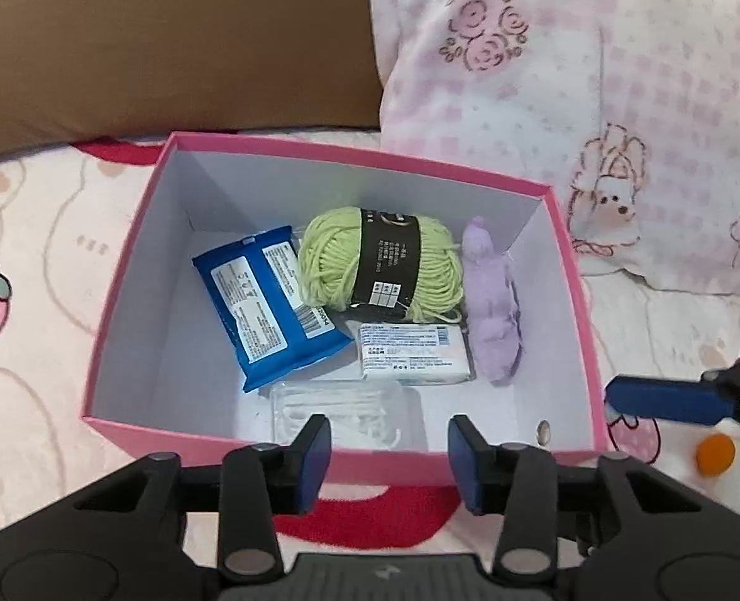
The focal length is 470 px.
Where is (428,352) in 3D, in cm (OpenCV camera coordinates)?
(4.3, 3.8, 34.2)

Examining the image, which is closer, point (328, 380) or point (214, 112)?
point (328, 380)

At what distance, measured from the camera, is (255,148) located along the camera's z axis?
12.21 inches

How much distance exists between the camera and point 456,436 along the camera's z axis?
13.1 centimetres

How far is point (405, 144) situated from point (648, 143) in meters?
0.234

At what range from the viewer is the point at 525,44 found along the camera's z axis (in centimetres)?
32.4

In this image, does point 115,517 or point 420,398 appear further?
point 420,398

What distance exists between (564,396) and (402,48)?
30.0 cm

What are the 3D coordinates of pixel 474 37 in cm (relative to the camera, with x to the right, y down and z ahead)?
(8.1, -21.0, 32.6)

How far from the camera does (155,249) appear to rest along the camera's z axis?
0.294 meters

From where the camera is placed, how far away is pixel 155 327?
0.308 m

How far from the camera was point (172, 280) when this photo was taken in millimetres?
340

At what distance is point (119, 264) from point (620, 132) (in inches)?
16.25

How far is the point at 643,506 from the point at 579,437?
7.85 inches

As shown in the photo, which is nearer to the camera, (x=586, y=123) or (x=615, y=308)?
(x=586, y=123)

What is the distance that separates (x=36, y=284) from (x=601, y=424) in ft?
1.442

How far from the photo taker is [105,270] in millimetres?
351

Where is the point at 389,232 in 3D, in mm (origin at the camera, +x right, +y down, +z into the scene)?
(13, -48, 327)

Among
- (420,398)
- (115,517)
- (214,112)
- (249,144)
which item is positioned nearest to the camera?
(115,517)

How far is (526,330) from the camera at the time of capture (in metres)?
0.355

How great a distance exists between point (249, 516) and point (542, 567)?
4.8cm

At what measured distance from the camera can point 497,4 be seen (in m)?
0.306

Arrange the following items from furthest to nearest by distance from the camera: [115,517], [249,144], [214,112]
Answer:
[214,112], [249,144], [115,517]
